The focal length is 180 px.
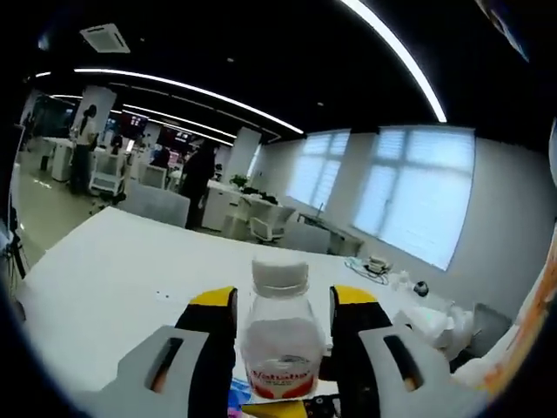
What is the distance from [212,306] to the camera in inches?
3.23

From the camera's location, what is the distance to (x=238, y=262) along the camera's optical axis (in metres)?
0.839

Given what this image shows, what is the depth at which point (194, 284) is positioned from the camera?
0.545 meters

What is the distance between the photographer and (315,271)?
1060 millimetres

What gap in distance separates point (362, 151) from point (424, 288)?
2.519m

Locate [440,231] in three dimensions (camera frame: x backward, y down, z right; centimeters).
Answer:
(-156.0, 28.7, 184.4)

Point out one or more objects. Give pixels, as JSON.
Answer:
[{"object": "white tabletop", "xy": [113, 270]}, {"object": "upright water bottle", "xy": [280, 335]}]

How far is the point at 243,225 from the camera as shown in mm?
4035

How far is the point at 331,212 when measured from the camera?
3249 millimetres

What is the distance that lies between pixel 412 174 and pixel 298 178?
2.785 meters

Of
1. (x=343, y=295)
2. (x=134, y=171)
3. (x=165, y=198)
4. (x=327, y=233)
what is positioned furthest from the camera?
(x=134, y=171)

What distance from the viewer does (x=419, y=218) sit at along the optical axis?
6.088 feet

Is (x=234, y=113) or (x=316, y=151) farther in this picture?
(x=234, y=113)

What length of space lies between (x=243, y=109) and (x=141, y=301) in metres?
5.266

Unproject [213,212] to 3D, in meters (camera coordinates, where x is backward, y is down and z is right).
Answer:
(-3.085, 0.108, -1.242)

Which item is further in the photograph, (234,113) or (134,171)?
(234,113)

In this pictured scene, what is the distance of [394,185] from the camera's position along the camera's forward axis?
7.476ft

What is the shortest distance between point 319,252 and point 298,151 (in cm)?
364.0
